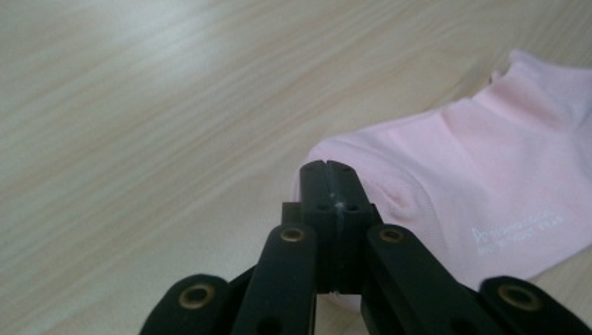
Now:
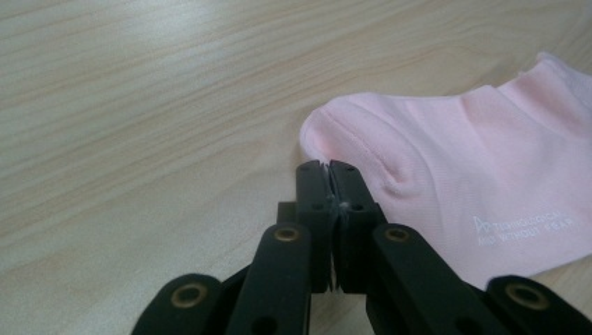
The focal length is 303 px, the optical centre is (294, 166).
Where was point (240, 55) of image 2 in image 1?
[235, 95]
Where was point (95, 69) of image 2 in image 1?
[113, 130]
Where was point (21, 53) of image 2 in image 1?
[52, 127]
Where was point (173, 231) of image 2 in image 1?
[199, 264]
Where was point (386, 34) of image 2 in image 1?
[366, 50]
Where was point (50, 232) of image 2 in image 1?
[100, 279]
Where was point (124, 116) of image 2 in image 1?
[144, 169]
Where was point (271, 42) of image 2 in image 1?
[261, 78]
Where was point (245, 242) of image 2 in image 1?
hidden
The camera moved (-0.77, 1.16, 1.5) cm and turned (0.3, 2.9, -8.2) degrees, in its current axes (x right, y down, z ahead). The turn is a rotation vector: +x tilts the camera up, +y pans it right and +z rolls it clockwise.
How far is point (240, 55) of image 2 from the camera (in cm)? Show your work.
Match in image 1: (235, 95)
Lens distortion: small
With the camera's turn undone = (235, 95) rotated by (-0.3, -2.9, 8.2) degrees = (230, 87)
Shift in y = 87 - 55 = 32 px
Pixels from centre = 87 - 166 = -79 px
Depth = (focal length * move down - pixels from centre * move ahead) / shift = (303 * 1.16 - (-79) * 1.5) / 32 = (351.48 - (-118.5)) / 32 = 469.98 / 32 = 14.7 cm
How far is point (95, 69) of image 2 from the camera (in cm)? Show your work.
Match in image 1: (113, 130)
Lens distortion: small
With the camera's turn undone = (113, 130) rotated by (-0.3, -2.9, 8.2) degrees = (99, 103)
Shift in y = 103 - 69 = 34 px
Pixels from centre = 103 - 166 = -63 px
Depth = (focal length * move down - pixels from centre * move ahead) / shift = (303 * 1.16 - (-63) * 1.5) / 34 = (351.48 - (-94.5)) / 34 = 445.98 / 34 = 13.1 cm
